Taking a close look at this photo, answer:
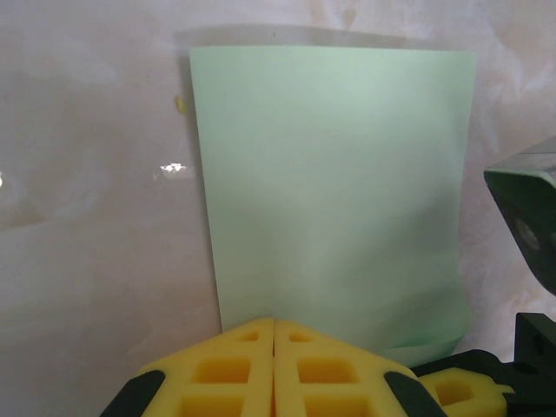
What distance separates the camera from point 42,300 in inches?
2.67

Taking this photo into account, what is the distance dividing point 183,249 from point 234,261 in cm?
1.3

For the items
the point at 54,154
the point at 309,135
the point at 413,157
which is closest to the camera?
the point at 54,154

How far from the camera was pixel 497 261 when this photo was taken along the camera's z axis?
14.7 cm

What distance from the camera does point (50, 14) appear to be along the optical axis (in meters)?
0.06

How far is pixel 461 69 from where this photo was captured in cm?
11.5

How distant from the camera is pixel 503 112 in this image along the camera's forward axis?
0.13 metres

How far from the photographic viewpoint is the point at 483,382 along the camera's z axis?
0.08 metres

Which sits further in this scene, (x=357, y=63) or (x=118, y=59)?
(x=357, y=63)

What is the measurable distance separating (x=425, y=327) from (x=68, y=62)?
0.14 metres

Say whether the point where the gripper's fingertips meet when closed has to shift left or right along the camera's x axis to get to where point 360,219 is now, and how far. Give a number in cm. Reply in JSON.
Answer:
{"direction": "right", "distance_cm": 2.6}

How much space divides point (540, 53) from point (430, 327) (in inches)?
4.62

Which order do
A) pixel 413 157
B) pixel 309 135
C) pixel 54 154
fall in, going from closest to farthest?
pixel 54 154 < pixel 309 135 < pixel 413 157

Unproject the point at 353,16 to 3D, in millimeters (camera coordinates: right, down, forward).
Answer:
(22, -52, 90)

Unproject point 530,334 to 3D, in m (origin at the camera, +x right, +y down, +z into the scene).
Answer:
(0.071, 0.034, 0.093)

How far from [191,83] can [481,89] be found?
0.11 metres

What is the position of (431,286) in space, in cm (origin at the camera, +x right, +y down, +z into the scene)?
(5.9, 2.8, 12.7)

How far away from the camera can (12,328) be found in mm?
66

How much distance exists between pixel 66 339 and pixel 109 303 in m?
0.01

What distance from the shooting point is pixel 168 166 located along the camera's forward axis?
7.5 cm

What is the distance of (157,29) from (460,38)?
0.10 m

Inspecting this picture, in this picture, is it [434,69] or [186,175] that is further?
[434,69]

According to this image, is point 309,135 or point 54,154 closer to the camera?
point 54,154

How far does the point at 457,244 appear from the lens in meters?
0.13

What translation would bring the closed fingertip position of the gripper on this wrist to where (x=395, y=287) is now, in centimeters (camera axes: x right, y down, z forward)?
(4.2, -0.8, 2.3)

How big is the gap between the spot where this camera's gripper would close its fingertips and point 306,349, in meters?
0.02

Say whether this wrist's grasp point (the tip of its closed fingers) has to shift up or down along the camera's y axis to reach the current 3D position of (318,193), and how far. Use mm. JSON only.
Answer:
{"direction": "up", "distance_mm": 39}
